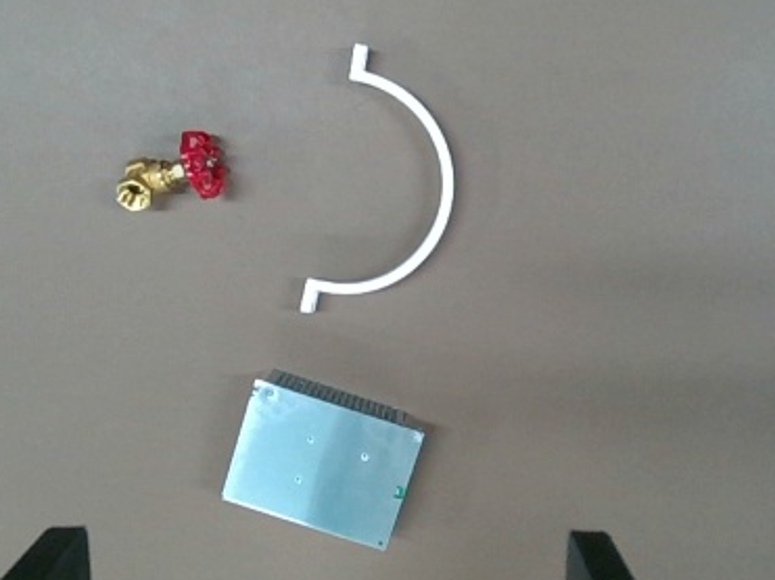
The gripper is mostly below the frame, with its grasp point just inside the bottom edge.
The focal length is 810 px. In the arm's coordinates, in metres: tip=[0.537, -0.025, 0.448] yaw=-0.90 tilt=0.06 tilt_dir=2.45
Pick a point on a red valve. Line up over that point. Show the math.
Red valve: at (201, 155)
Going straight down, the gripper lands at: (400, 291)
Gap right in the image ≈ -0.138 m
Gap up in the image ≈ 0.103 m
Image right, in the arm's axes = (cos(yaw), sin(yaw)) = (cos(-0.90), sin(-0.90)) = (0.622, -0.783)
Image up, in the arm's axes = (-sin(yaw), cos(yaw)) = (0.783, 0.622)
Move = gap right × image right + gap up × image up = -0.138 × (0.622, -0.783) + 0.103 × (0.783, 0.622) = (-0.005, 0.172) m
Target = tip + move = (0.537, -0.025) + (-0.005, 0.172) = (0.532, 0.147) m
Distance to move = √((-0.005)² + 0.172²) = 0.172 m
Lined up to begin with (within 0.02 m)? 0.172 ≥ 0.02, so no
